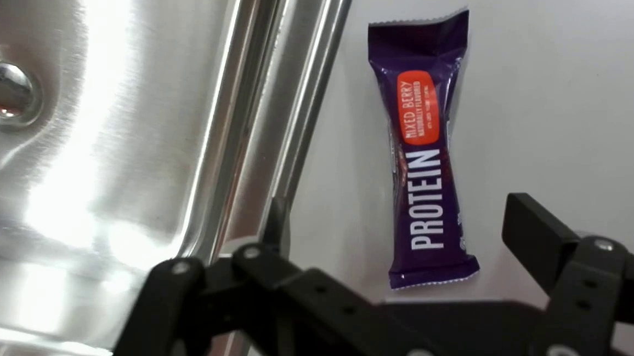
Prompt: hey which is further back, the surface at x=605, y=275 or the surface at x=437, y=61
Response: The surface at x=437, y=61.

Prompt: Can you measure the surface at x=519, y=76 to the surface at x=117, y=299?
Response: 0.280m.

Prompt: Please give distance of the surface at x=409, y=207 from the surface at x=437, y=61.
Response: 0.075m.

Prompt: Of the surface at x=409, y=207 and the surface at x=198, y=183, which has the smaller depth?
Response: The surface at x=409, y=207.

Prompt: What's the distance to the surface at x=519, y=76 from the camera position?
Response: 0.215m.

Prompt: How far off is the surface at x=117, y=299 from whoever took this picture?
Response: 0.265m.

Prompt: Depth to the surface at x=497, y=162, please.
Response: 0.228m.

